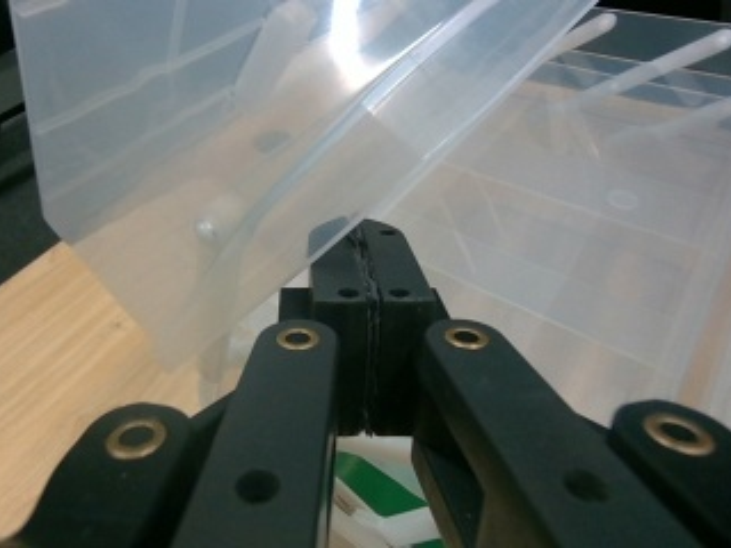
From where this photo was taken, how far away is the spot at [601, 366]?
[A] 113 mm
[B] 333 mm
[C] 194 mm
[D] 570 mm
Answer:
[B]
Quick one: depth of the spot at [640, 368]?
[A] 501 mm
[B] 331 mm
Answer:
[B]
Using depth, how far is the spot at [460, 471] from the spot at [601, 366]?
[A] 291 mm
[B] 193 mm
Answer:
[A]
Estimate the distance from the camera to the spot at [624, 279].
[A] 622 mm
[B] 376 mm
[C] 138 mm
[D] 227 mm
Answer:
[B]
